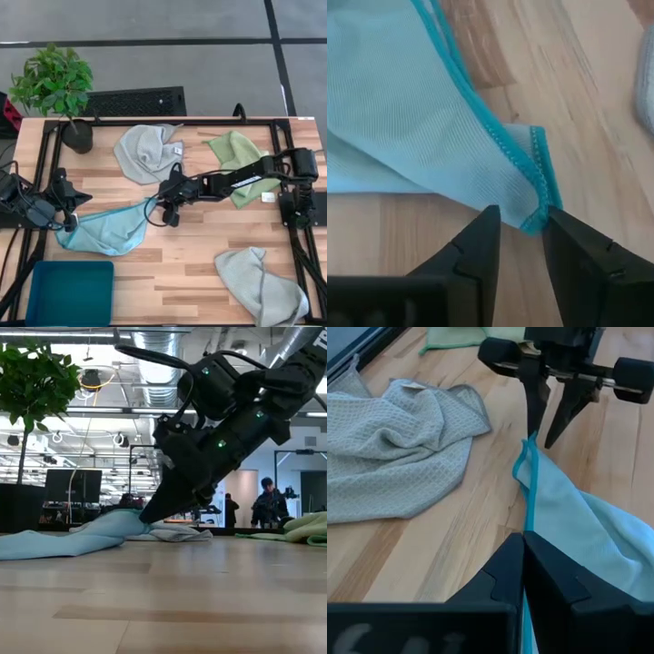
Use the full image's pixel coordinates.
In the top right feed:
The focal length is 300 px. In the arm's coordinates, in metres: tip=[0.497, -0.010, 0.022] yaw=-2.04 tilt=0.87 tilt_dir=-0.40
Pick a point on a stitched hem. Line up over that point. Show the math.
Stitched hem: pixel (540, 172)
Spot straight below the gripper: (520, 224)
Gap right in the picture ≈ 0.009 m
Gap up in the picture ≈ 0.018 m
Picture right, in the arm's axes = (cos(yaw), sin(yaw)) = (cos(-2.04), sin(-2.04)) = (-0.452, -0.892)
Picture up, in the arm's axes = (-sin(yaw), cos(yaw)) = (0.892, -0.452)
Move = gap right · picture right + gap up · picture up = 0.009 · (-0.452, -0.892) + 0.018 · (0.892, -0.452) = (0.012, -0.016) m
New position = tip + move = (0.497, -0.010) + (0.012, -0.016) = (0.509, -0.026) m
Length of the move = √(0.012² + (-0.016)²) = 0.02000 m
Lined up to begin with (within 0.02 m)? 0.02000 ≥ 0.02, so no
